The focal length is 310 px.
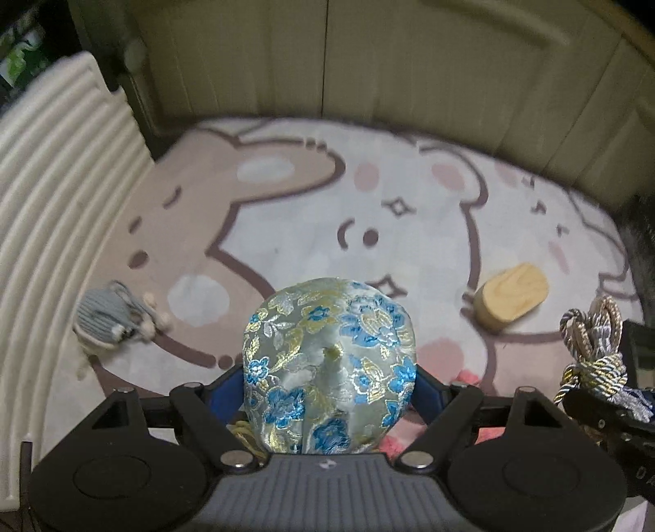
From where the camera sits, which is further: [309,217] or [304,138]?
[304,138]

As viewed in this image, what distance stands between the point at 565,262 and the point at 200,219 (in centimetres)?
43.7

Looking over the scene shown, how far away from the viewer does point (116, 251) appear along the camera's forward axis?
28.8 centimetres

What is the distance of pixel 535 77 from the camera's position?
24.9 centimetres

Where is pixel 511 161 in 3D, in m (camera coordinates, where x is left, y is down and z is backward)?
(-0.290, -0.186, -0.377)

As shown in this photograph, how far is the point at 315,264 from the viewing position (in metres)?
0.277

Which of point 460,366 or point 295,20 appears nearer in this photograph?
point 460,366

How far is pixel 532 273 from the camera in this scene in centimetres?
25.8

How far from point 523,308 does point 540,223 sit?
0.169 m

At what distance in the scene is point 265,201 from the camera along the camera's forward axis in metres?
0.315

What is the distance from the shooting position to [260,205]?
31.2 cm

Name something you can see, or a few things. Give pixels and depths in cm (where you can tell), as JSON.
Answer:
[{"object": "ribbed white cushion", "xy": [49, 213]}, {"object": "oval wooden block", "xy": [512, 295], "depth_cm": 24.5}, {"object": "cartoon-bear mat", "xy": [287, 229], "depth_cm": 29.6}, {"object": "grey crocheted mouse", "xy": [111, 319], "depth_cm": 21.0}]

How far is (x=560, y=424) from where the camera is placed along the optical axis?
59mm

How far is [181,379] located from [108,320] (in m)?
0.078

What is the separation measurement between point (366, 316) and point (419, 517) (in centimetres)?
8.3

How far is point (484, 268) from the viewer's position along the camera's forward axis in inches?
11.15

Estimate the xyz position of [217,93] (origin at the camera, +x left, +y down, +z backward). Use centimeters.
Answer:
(15.7, -28.7, -38.3)

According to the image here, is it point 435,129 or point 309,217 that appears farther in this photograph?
point 435,129
